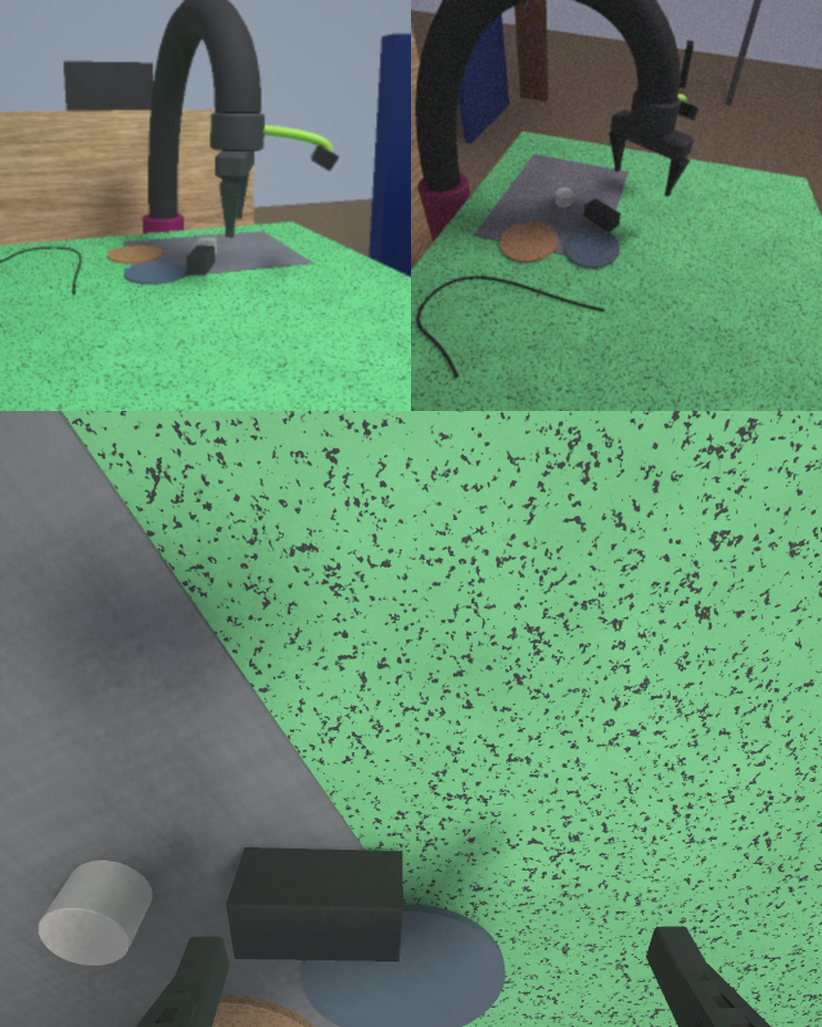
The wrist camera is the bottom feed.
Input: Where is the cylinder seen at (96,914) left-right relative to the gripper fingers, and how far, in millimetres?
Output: Left by 120 millimetres
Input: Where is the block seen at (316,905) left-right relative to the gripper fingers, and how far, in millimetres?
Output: Left by 39 millimetres
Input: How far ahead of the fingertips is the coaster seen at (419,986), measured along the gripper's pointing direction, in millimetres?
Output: Approximately 79 millimetres
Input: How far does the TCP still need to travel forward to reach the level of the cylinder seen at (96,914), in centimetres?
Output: Approximately 5.7 centimetres
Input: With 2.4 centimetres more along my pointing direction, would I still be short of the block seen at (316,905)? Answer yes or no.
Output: Yes
